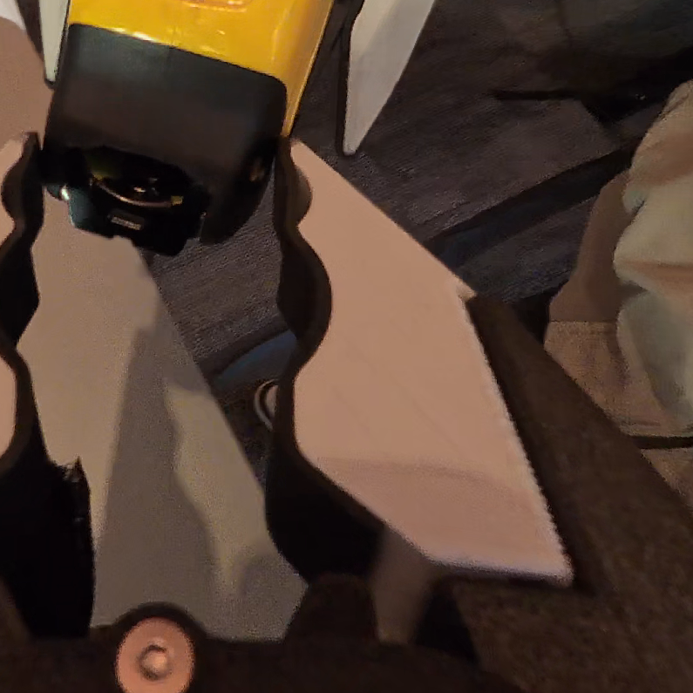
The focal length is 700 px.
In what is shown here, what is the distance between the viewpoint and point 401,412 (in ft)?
0.271

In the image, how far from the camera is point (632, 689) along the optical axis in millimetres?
67

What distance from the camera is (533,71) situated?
66.61 inches

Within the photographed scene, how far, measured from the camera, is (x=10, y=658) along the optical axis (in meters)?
0.052

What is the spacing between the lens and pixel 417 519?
0.242 feet

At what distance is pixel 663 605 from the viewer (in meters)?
0.073

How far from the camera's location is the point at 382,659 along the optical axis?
0.195 feet

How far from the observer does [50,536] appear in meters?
0.242

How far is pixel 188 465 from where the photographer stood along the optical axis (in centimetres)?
27.0
